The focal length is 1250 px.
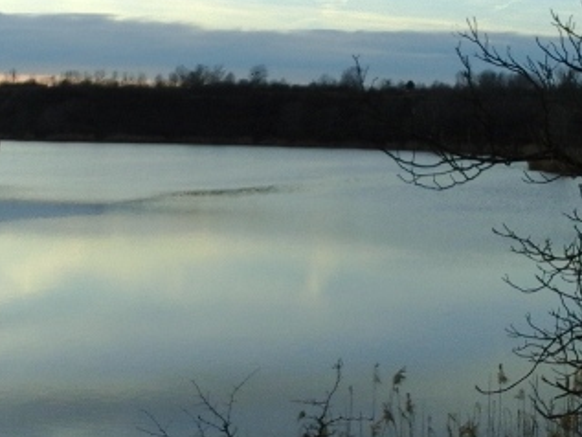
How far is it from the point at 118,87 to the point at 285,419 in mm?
55096

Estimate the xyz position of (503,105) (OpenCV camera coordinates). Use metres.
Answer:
(0.51, -0.27, 3.07)

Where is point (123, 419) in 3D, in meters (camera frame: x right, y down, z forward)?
(-0.99, 1.19, 7.36)

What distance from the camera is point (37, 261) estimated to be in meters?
13.7

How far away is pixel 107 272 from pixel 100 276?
0.85ft

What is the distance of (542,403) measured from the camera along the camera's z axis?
692 cm

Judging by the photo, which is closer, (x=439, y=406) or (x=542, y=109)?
(x=542, y=109)

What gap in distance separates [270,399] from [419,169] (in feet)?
15.2

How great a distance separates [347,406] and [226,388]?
1.12m

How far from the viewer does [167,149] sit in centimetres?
4614

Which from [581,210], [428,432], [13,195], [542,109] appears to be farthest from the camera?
[13,195]

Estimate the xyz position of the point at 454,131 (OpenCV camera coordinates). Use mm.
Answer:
(406, -218, 3172)

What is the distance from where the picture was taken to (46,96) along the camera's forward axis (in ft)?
197

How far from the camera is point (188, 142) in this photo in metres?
51.7

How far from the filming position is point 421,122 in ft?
10.2

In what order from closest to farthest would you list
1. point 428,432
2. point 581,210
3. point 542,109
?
point 542,109 → point 428,432 → point 581,210

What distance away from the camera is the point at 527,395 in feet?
23.9

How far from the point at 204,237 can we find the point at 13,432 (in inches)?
364

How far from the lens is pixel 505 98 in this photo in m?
3.07

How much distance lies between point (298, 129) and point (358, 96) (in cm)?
4309

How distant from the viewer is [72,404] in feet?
25.1

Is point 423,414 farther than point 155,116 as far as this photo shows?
No
